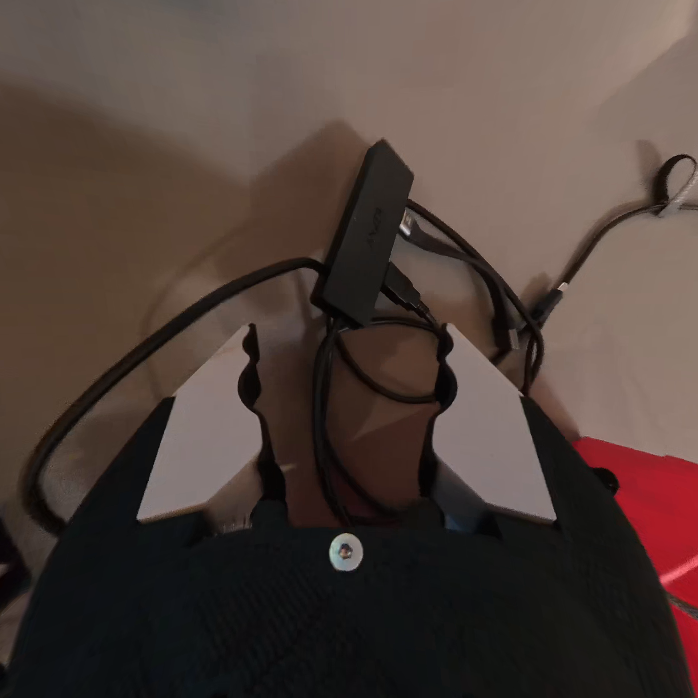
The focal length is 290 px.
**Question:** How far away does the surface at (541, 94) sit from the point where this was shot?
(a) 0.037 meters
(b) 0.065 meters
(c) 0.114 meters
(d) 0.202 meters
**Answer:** d

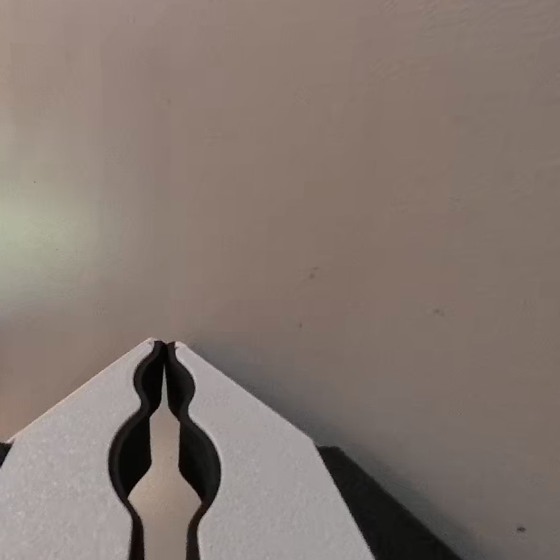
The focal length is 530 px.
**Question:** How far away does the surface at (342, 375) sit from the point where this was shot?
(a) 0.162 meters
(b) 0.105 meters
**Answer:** b

